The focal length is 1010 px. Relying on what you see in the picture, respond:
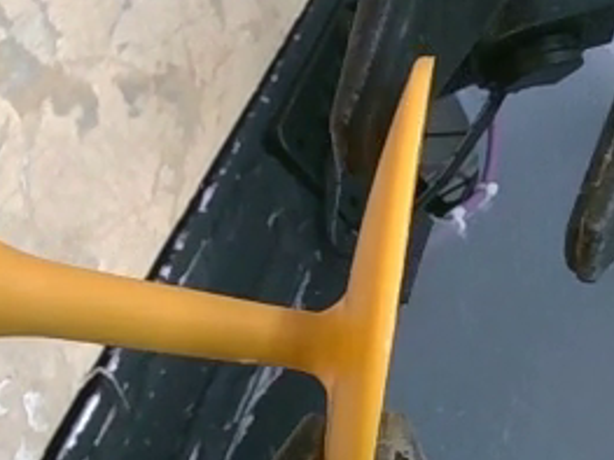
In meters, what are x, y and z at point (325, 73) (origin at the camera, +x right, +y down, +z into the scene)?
(0.011, -0.078, 0.505)

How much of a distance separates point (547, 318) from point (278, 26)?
244 mm

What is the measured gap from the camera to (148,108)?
0.426 meters

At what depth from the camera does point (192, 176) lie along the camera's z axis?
0.434m

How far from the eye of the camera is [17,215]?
14.51 inches

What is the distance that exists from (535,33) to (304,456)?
34.1 cm

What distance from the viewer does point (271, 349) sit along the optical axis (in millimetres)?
128

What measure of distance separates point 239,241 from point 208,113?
0.195 ft

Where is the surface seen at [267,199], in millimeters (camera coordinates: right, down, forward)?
(-16, -13, 459)

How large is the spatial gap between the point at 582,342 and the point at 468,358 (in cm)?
13.3

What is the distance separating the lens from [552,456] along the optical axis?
22.43 inches

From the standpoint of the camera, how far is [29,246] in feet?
1.209

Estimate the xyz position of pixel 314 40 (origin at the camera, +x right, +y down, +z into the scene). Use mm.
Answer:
(5, -96, 519)

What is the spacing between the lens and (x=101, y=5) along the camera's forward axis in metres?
0.423

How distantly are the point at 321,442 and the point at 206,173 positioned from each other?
322 millimetres

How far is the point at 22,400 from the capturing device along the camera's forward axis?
350 millimetres

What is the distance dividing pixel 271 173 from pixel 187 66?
0.198 feet

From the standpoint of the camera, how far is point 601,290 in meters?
0.666
